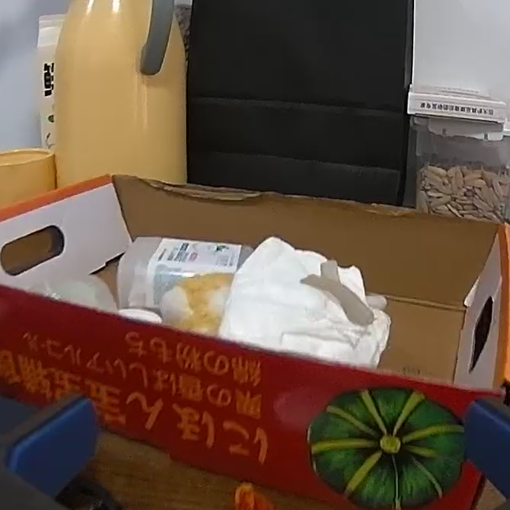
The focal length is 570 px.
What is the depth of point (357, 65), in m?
0.570
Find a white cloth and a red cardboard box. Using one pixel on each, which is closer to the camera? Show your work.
White cloth: at (274, 310), depth ≈ 25.4 cm
Red cardboard box: at (350, 437), depth ≈ 20.0 cm
Compare the depths: 20.0 < 25.4
Answer: red cardboard box
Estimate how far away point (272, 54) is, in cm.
59.9
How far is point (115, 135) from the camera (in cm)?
51.9
